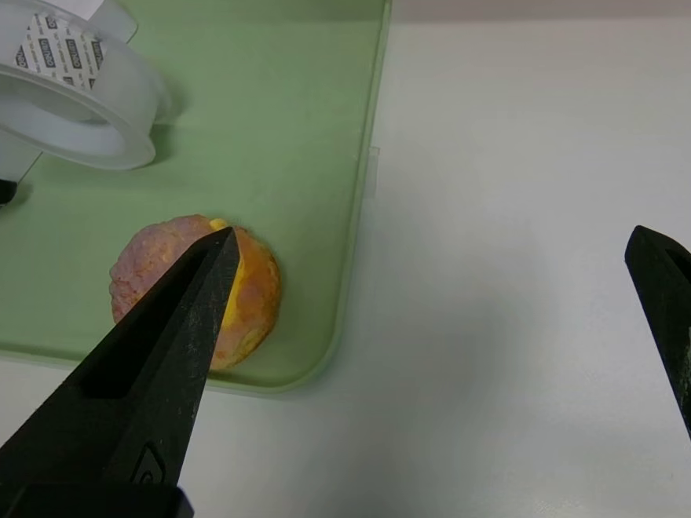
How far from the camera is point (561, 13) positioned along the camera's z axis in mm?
281

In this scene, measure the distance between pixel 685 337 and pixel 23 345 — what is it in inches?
12.88

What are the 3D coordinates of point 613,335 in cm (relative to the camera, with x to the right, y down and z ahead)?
(12.4, 3.6, 22.6)

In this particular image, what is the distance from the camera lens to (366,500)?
0.233 metres

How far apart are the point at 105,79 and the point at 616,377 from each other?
10.88 inches

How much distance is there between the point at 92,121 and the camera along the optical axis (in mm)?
305

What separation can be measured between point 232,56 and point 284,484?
252 mm

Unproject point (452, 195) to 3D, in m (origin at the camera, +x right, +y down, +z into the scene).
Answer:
(0.057, -0.034, 0.266)

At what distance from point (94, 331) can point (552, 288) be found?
0.809 feet

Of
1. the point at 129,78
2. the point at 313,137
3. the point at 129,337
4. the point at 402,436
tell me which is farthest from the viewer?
the point at 313,137

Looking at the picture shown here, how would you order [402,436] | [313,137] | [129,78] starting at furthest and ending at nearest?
1. [313,137]
2. [129,78]
3. [402,436]

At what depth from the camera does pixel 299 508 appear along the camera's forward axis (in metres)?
0.240

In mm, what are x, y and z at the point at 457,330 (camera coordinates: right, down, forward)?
(55, 35, 245)

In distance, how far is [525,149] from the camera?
0.862 feet

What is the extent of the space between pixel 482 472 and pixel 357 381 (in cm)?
7.1

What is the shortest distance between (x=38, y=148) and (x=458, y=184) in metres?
0.269

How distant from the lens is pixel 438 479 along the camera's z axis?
0.748 ft

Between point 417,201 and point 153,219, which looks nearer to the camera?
point 417,201

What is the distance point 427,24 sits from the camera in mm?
301

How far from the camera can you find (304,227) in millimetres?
279

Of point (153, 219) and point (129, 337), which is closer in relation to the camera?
point (129, 337)

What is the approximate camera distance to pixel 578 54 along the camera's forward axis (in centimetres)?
27.1

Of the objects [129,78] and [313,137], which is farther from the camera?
[313,137]
